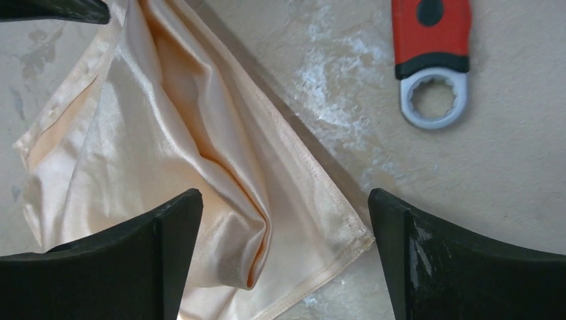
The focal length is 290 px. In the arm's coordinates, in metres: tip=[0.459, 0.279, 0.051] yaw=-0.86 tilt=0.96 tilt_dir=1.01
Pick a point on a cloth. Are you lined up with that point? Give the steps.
Cloth: at (158, 125)
Spot straight below the gripper: (306, 189)
Offset right in the picture ≈ -0.077 m
Offset up in the picture ≈ 0.039 m
Picture right, in the arm's axes = (cos(yaw), sin(yaw)) = (cos(-0.86), sin(-0.86)) = (0.652, -0.758)
Picture up, in the arm's axes = (-sin(yaw), cos(yaw)) = (0.758, 0.652)
Move = offset right * picture right + offset up * picture up = -0.077 * (0.652, -0.758) + 0.039 * (0.758, 0.652) = (-0.021, 0.084) m
New position = tip + move = (0.459, 0.279) + (-0.021, 0.084) = (0.438, 0.363) m
Length of the move = sqrt((-0.021)^2 + 0.084^2) = 0.087 m
Lined up (within 0.02 m)? 0.087 >= 0.02, so no
